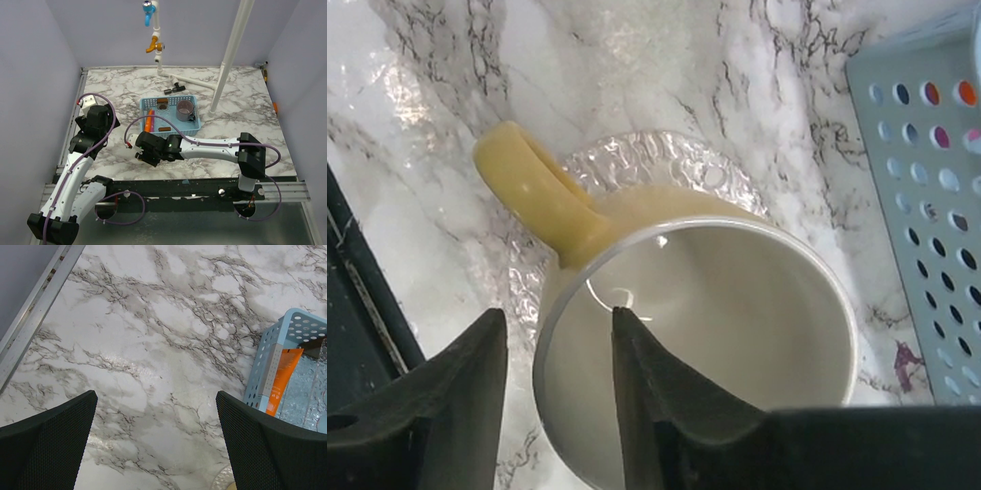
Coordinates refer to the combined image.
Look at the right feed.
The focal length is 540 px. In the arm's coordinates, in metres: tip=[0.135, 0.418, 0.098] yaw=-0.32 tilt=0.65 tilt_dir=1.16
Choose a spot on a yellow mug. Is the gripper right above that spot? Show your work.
Yellow mug: at (739, 317)
Going straight down, the gripper lands at: (559, 321)
Offset right in the picture ≈ 0.064 m
Offset up in the picture ≈ -0.011 m
Picture right, in the arm's axes = (cos(yaw), sin(yaw)) = (cos(-0.32), sin(-0.32)) = (0.949, -0.315)
Picture up, in the arm's axes = (-sin(yaw), cos(yaw)) = (0.315, 0.949)
Move = offset right × picture right + offset up × picture up = 0.064 × (0.949, -0.315) + (-0.011) × (0.315, 0.949) = (0.057, -0.031) m
Goal = tip + move = (0.135, 0.418) + (0.057, -0.031) = (0.192, 0.387) m
Length of the move = √(0.057² + (-0.031)²) = 0.065 m
Lined up (within 0.02 m)? 0.065 ≥ 0.02, so no
